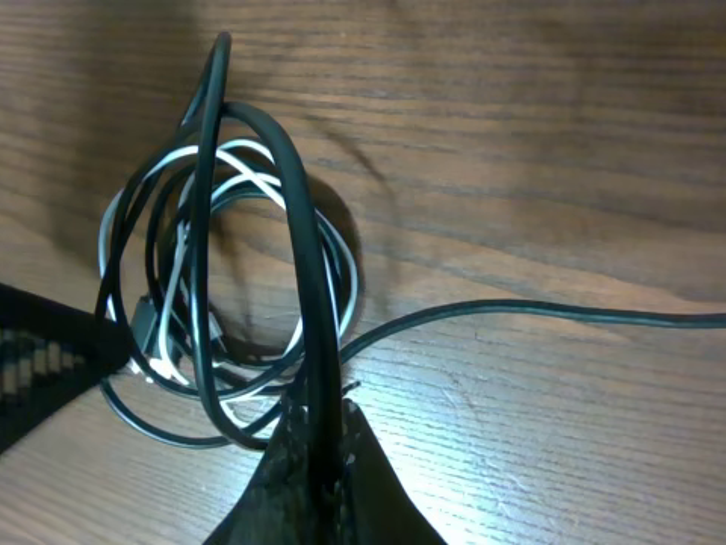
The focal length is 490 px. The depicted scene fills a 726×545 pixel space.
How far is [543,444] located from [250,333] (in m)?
0.139

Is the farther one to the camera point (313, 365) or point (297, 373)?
point (297, 373)

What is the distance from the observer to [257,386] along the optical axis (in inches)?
8.89

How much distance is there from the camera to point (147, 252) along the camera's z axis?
0.772ft

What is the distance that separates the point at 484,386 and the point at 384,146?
0.113 meters

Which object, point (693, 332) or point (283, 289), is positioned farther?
point (283, 289)

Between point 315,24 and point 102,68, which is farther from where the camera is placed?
point 102,68

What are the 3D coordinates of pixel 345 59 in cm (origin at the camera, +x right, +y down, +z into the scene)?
(-0.8, -9.6, 22.1)

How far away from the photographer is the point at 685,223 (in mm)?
195

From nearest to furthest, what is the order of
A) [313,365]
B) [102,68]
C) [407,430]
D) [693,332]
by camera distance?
[313,365]
[693,332]
[407,430]
[102,68]

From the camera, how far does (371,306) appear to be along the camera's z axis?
224 millimetres

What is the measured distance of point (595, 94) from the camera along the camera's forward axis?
0.200m

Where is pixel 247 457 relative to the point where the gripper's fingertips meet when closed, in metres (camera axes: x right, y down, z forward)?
(-0.048, 0.059, 0.147)

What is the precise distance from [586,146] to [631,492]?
0.451ft

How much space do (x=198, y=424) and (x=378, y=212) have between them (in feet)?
0.467

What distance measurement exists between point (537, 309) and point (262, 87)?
159 millimetres

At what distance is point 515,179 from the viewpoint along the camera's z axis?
0.682 ft

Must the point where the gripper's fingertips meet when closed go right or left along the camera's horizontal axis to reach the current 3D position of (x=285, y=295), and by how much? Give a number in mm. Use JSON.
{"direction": "left", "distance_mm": 28}

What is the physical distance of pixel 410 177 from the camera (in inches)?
8.55

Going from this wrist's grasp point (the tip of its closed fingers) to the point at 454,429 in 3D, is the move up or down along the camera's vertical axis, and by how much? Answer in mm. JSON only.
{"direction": "down", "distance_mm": 34}

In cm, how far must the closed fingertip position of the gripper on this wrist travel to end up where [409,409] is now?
13.4

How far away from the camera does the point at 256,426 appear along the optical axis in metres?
0.235

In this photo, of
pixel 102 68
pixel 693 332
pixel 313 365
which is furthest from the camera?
pixel 102 68

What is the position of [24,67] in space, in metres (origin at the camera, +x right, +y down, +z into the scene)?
(-0.195, -0.119, 0.263)

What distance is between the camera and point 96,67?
0.825 feet

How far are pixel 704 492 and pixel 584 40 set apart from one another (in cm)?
17.9

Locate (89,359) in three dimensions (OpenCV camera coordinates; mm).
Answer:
(-95, 30, 162)
